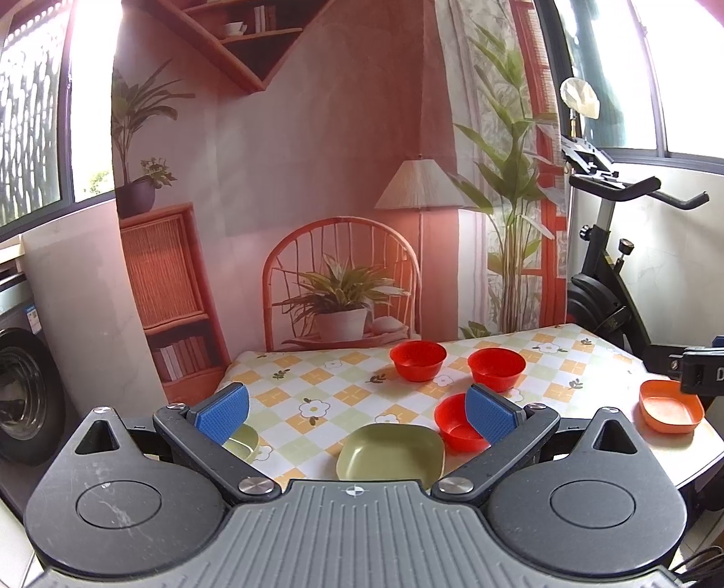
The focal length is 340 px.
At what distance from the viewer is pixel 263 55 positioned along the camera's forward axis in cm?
61.9

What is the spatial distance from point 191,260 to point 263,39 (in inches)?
22.80

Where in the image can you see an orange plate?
(669, 410)

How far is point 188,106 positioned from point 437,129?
61.5 cm

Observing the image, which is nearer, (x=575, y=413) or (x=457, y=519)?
(x=457, y=519)

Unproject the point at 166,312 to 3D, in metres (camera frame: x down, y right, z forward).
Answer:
(0.019, -0.490, 0.785)

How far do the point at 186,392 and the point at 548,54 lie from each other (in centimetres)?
205.6

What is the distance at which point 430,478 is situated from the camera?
0.416m

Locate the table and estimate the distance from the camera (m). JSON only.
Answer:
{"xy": [317, 384], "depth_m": 0.694}

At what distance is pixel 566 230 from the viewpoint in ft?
2.930

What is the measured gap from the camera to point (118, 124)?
592 mm

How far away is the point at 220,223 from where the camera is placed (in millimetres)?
741

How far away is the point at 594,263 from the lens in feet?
2.975

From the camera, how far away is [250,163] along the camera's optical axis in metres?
0.708

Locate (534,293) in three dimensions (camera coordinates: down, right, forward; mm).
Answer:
(-36, 553, 940)

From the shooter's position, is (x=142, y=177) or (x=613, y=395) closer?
(x=613, y=395)

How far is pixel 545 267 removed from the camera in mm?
918

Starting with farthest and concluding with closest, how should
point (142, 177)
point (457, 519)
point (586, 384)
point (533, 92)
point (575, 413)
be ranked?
point (533, 92)
point (142, 177)
point (586, 384)
point (575, 413)
point (457, 519)

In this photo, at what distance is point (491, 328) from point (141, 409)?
135.8 cm

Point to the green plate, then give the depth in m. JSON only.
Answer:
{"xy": [391, 458], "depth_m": 0.469}
